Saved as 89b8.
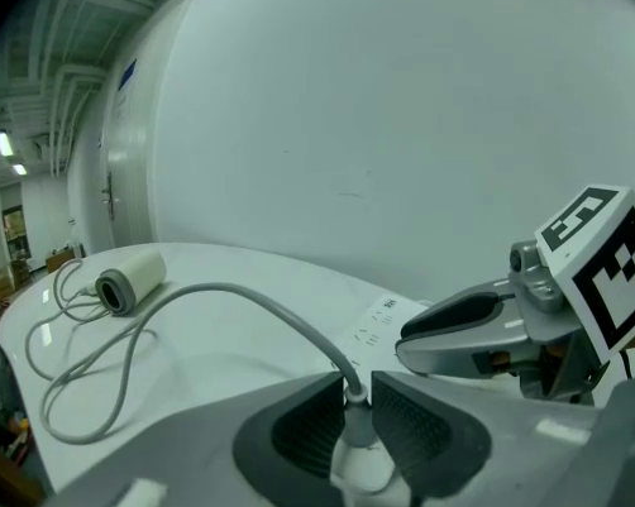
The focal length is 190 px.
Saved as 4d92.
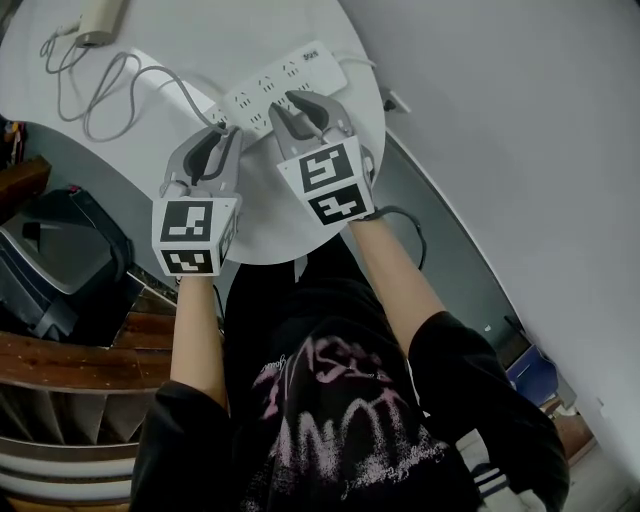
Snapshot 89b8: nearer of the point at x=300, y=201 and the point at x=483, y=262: the point at x=483, y=262
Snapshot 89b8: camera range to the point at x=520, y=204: 24.5 centimeters
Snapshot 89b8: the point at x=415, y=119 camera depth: 30.1 centimeters
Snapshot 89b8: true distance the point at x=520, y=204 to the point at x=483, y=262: 14.3 centimeters
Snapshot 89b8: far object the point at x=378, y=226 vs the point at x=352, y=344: the point at x=378, y=226
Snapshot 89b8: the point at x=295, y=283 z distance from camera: 34.4 centimeters
